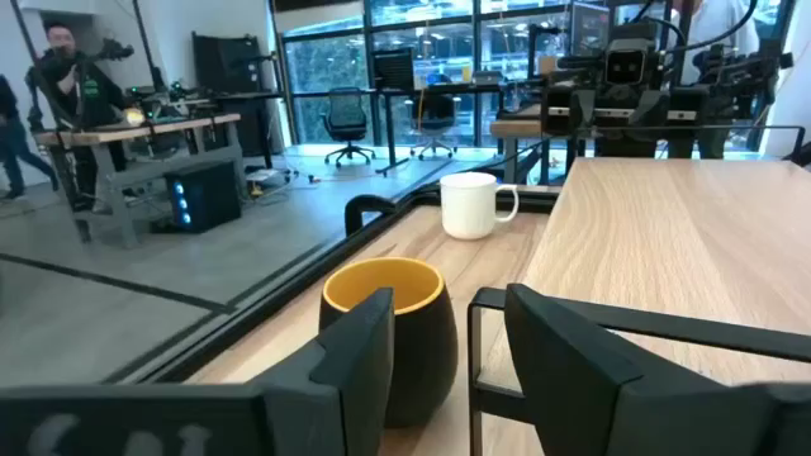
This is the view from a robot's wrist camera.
Operator: Looking down the gripper's axis, how far ahead of the tips is the dark mug seen at (426,350) (cm)? Number only.
Robot: 13.6
Operator: To line the tool tip up with the dark mug seen at (426,350), do you move up or down in the image?
Robot: down
